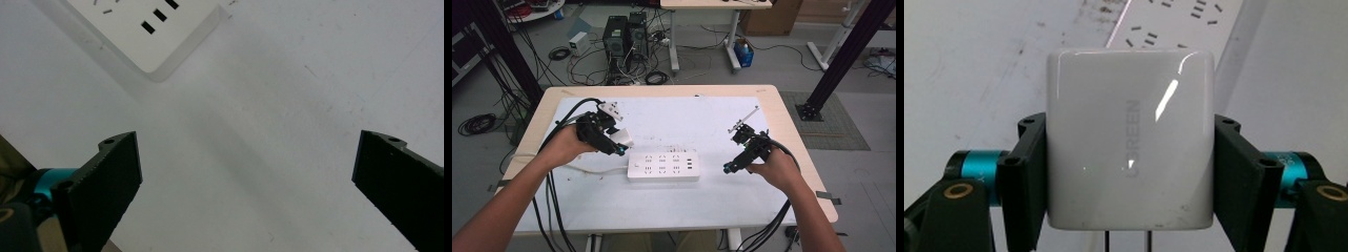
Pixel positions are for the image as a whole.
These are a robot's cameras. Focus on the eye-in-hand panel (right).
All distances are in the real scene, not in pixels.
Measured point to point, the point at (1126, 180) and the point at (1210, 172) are 1 inch apart.
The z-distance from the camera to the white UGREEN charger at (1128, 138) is 3 inches.
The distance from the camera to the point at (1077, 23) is 11 inches.
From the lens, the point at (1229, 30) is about 10 inches away.
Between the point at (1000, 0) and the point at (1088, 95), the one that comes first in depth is the point at (1088, 95).
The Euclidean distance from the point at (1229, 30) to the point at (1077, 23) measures 5 inches.
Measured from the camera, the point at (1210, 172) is 4 inches away.
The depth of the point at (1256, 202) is 3 inches.
